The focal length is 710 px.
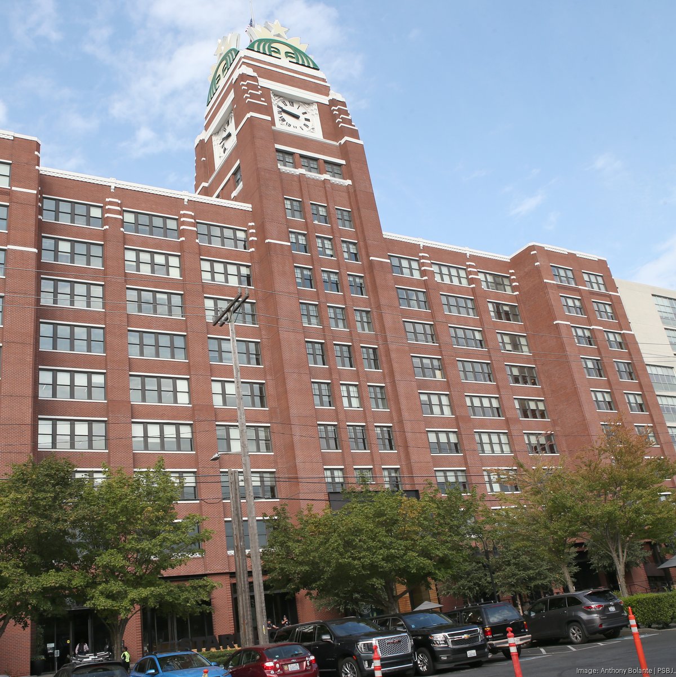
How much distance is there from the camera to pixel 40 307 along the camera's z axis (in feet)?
137

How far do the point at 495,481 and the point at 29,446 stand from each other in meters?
30.7

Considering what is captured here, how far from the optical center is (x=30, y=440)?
37.1 m

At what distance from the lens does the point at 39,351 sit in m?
40.9

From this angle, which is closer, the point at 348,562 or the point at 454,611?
the point at 454,611

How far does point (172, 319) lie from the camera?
4628 cm

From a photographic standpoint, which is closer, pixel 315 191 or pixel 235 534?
pixel 235 534

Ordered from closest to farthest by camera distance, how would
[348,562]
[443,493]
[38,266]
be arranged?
[348,562], [38,266], [443,493]

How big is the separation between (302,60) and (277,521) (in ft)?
141

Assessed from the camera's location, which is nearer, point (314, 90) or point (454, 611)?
point (454, 611)

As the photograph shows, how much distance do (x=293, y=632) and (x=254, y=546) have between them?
3.10 m

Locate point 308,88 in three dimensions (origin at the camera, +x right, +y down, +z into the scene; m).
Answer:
(-2.58, -21.82, 61.94)

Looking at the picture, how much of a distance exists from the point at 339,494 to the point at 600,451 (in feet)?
53.9

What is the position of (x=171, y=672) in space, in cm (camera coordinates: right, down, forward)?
(-435, 874, 1853)

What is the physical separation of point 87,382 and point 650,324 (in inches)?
2206

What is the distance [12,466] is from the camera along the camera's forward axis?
2842 centimetres

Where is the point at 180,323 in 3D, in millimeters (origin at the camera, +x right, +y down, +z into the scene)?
(-10325, -1016, 46500)

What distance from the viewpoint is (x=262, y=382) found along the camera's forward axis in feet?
157

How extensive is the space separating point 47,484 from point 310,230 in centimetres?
3145

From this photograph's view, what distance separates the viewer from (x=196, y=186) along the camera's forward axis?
66938 mm

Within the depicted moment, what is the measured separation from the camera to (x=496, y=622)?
24953 mm

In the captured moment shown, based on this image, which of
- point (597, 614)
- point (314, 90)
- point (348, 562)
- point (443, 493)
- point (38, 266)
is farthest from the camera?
point (314, 90)

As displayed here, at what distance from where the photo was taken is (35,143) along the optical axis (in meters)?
44.6
